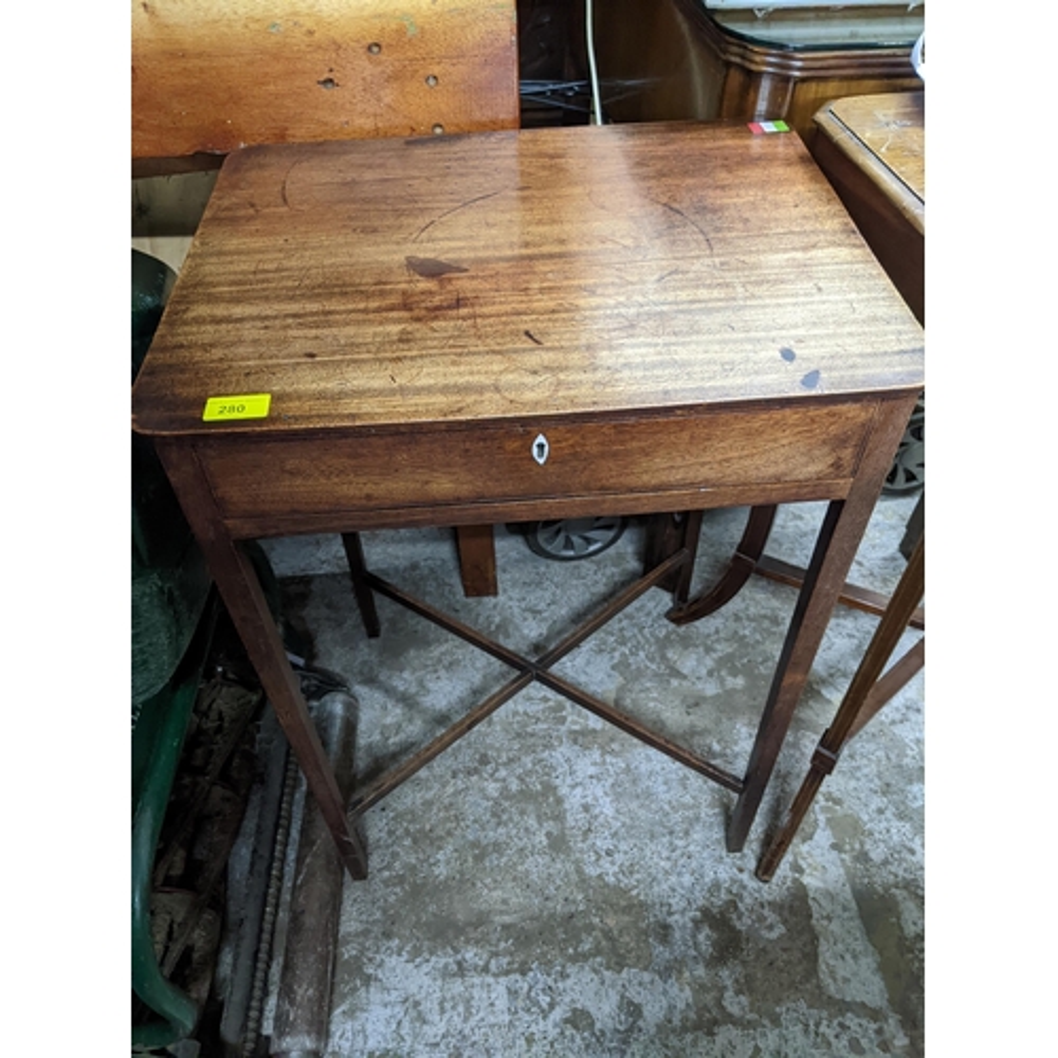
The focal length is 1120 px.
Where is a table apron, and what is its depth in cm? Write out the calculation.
Pixel: (530, 477)
Edges: (212, 489), (860, 451)
Apparent size = √((860 − 212)² + (489 − 451)²) = 649 px
Physical size ≈ 43.0 cm
Distance = focal length × physical size ÷ apparent size = 1120 × 43.0 ÷ 649 = 74.2 cm
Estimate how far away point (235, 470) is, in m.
0.726
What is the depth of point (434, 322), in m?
0.761
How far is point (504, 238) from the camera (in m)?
0.834
